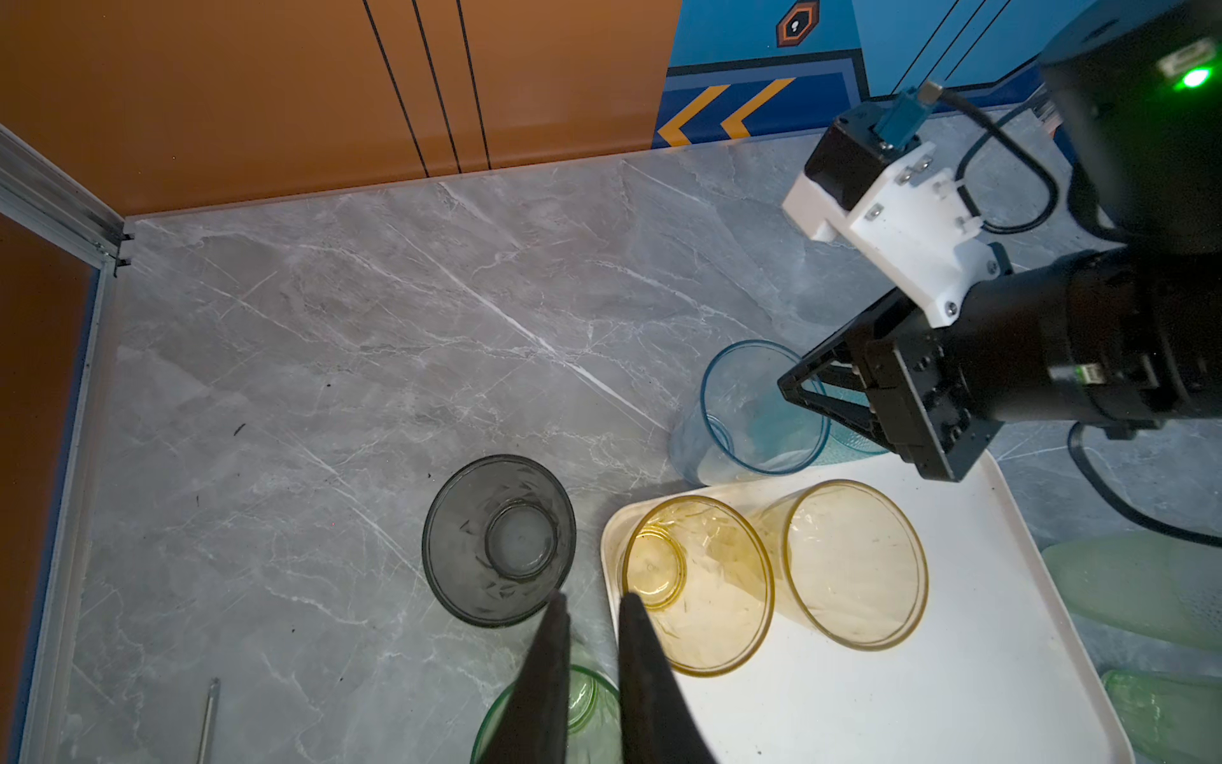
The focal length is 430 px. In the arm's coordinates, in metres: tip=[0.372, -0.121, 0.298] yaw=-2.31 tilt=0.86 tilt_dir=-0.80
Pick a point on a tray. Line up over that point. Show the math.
Tray: pixel (986, 688)
Where the gripper would land: (566, 580)
Error right in the picture: about 0.343 m
Error up in the picture: about -0.078 m
Picture right, in the arm's axes = (cos(yaw), sin(yaw)) = (cos(-2.31), sin(-2.31)) = (-0.674, -0.739)
Picture up, in the arm's axes = (-sin(yaw), cos(yaw)) = (0.739, -0.674)
Move = error right * picture right + error up * picture up = 0.343 * (-0.674, -0.739) + (-0.078) * (0.739, -0.674) = (-0.289, -0.201) m
Goal = tip + move = (0.372, -0.121) + (-0.289, -0.201) = (0.083, -0.322) m
Distance to move = sqrt((-0.289)^2 + (-0.201)^2) = 0.352 m
Lined up already (within 0.02 m)? 0.352 >= 0.02, so no
